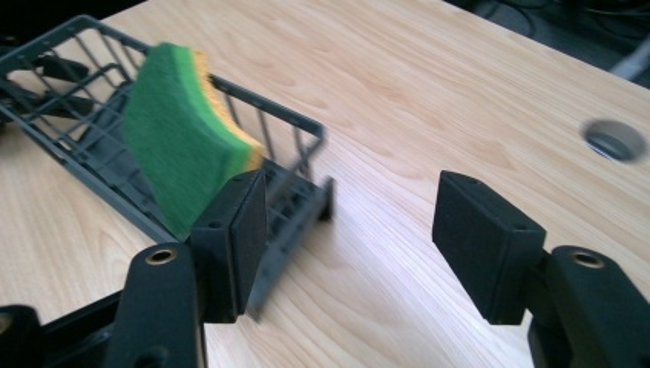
Give the pixel coordinates of the sponge.
=> 180,144
Depth reading at the spot at 181,126? Roughly is fine. Spell it out.
=> seven inches
